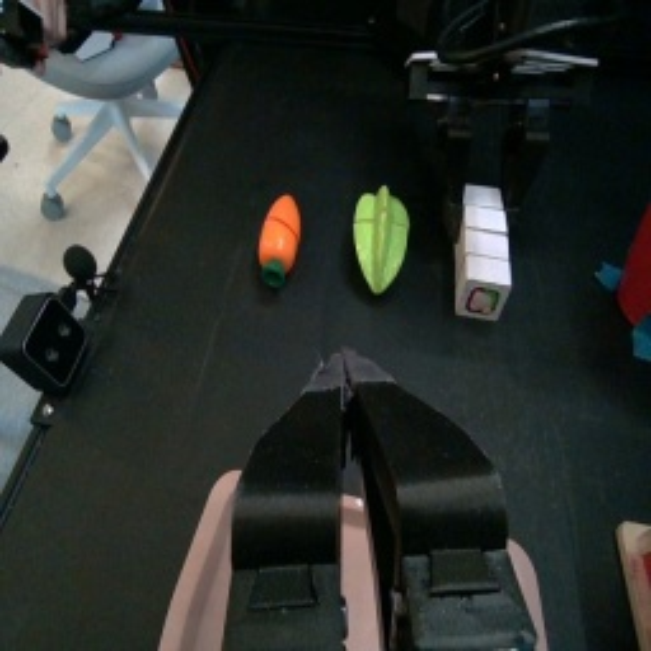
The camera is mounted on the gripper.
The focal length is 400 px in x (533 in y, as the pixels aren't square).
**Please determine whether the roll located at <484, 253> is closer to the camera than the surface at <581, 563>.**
no

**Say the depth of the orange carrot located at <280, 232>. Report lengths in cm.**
34.7 cm

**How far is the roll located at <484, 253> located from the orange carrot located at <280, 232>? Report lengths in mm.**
169 mm

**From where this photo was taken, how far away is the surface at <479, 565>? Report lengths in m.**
0.072 m

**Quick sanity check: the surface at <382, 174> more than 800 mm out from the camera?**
no

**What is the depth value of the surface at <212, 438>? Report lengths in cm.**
29.1 cm

